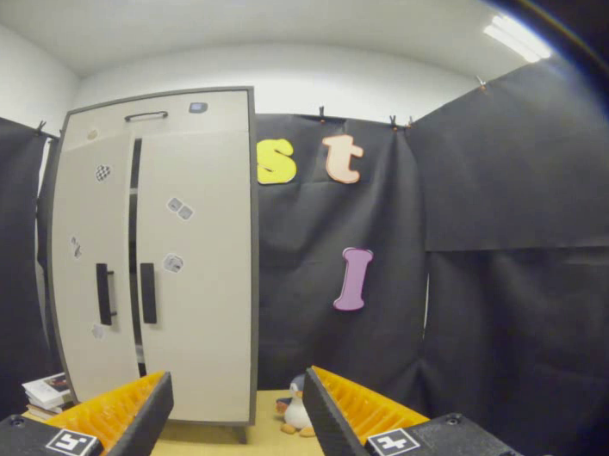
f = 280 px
[request] Compute the depth of pixel (408, 387) in camera coordinates. Measure in cm.
[reply] 115.1 centimetres
[request] i need the depth for pixel (359, 92)
Measure in cm.
[reply] 137.5 centimetres
[request] Work out how far pixel (56, 247) is from the camera's viewpoint. Measure in cm.
[reply] 46.2 centimetres
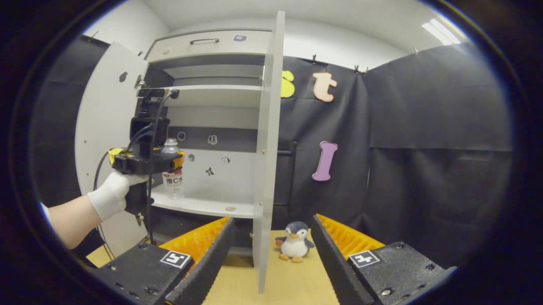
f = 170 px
[request] Compute the depth of pixel (193, 209) in camera coordinates. Measure in cm.
[reply] 47.8 centimetres
[request] i need the depth for the small plush penguin at (294, 242)
Measure in cm.
[reply] 65.1 centimetres
[request] Work out how far pixel (347, 150) is from the camera's viewpoint. Measure in cm.
[reply] 107.4 centimetres
